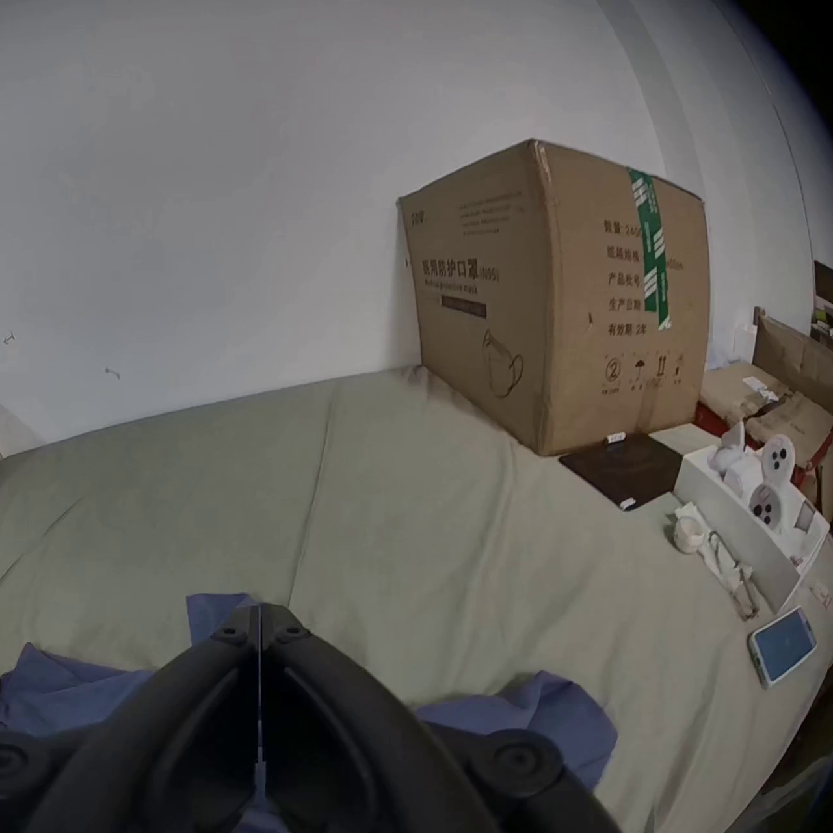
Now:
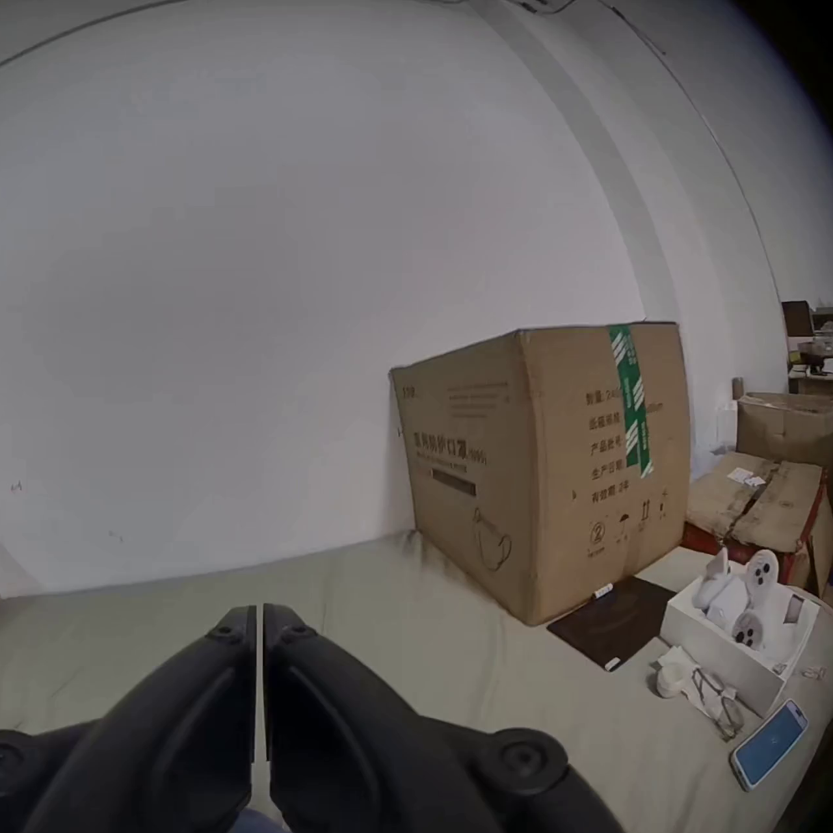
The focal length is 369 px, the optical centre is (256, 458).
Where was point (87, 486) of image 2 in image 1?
[81, 325]
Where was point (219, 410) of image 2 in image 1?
[215, 235]
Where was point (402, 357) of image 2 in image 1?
[409, 186]
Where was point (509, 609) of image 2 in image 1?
[519, 438]
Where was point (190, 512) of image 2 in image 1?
[188, 341]
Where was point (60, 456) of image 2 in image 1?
[52, 299]
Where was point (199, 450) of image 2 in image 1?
[196, 276]
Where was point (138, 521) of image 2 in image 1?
[135, 355]
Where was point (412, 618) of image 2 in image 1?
[418, 436]
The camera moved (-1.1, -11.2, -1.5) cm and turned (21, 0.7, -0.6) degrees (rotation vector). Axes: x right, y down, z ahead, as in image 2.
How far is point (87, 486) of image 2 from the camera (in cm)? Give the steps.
Same point in image 1: (81, 325)
Lens distortion: too large to triangulate
Depth by eye: about 108.6 cm
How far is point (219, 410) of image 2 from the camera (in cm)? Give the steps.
Same point in image 1: (215, 235)
Lens distortion: too large to triangulate
Depth by eye: about 105.7 cm
